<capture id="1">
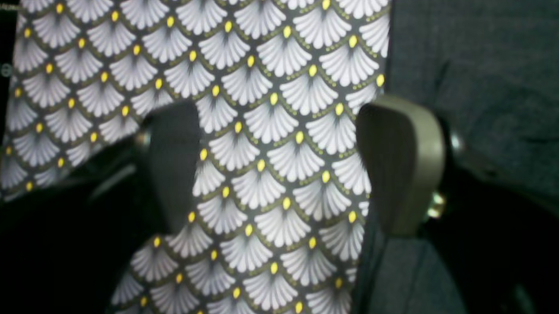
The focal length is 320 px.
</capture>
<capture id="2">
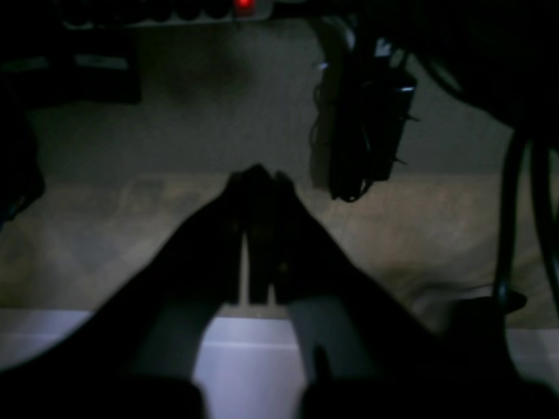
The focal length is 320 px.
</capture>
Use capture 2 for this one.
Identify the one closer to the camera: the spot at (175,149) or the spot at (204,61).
the spot at (204,61)
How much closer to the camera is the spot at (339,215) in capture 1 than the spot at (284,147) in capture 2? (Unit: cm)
48.0 cm
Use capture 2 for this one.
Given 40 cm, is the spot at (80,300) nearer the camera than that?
no
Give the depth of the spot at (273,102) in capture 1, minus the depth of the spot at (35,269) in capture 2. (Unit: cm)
-69.3 cm
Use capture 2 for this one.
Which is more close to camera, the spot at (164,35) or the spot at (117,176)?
the spot at (164,35)
